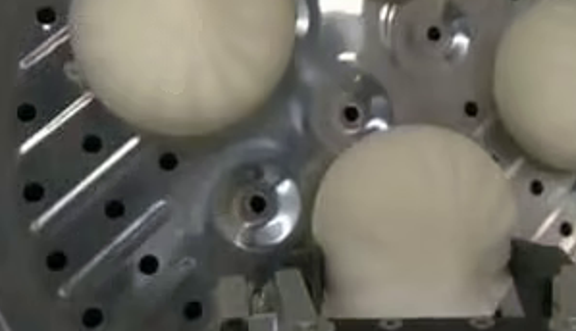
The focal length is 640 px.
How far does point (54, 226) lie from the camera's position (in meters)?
0.238

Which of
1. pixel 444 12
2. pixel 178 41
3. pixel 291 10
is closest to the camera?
pixel 178 41

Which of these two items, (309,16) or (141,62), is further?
(309,16)

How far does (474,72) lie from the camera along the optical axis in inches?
10.40

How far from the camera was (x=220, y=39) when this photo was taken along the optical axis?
209mm

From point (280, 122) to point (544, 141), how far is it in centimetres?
10.7

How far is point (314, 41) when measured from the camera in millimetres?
256

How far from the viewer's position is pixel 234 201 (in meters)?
0.249

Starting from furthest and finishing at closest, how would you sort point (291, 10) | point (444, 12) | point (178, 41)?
point (444, 12), point (291, 10), point (178, 41)

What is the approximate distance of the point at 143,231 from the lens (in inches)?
9.58

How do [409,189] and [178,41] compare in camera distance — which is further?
[409,189]

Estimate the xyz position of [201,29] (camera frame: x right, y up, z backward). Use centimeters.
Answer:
(-2.7, 4.3, -20.5)

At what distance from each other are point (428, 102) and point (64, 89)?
0.456 feet

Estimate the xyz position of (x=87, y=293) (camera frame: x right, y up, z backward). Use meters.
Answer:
(-0.068, -0.044, -0.239)

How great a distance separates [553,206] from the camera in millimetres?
268

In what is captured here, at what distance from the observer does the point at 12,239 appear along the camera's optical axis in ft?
0.765

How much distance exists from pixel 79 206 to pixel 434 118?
139 mm

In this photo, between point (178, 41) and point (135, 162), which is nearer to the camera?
point (178, 41)

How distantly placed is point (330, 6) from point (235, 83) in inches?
2.59

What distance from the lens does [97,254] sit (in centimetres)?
24.0

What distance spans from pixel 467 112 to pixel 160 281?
0.461 ft

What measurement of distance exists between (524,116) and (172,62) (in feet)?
0.456

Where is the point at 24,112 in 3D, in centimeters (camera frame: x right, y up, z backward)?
(-9.2, 1.9, -24.1)
